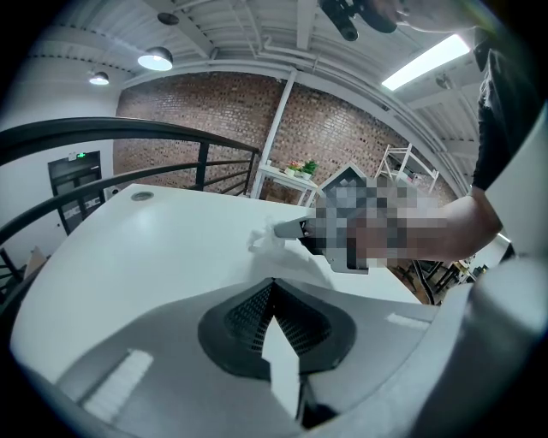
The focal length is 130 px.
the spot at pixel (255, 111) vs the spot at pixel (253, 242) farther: the spot at pixel (255, 111)
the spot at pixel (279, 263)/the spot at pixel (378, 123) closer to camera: the spot at pixel (279, 263)
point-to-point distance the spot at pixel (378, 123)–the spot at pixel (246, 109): 2.51 metres
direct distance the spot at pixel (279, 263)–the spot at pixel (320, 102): 2.71 metres
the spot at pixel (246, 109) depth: 1.93 metres
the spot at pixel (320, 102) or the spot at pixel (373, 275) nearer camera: the spot at pixel (373, 275)
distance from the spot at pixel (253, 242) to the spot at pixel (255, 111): 2.59 metres
